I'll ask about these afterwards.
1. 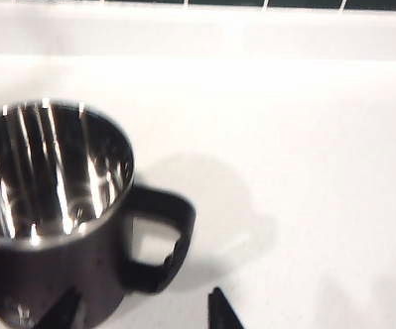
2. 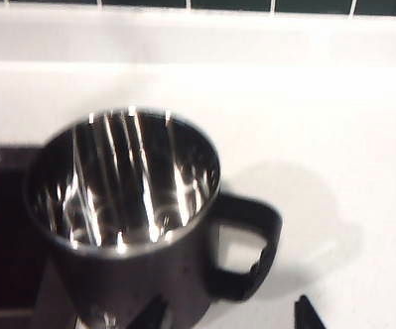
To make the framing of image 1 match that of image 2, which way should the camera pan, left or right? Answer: left
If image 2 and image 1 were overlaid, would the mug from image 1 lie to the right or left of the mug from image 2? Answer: left
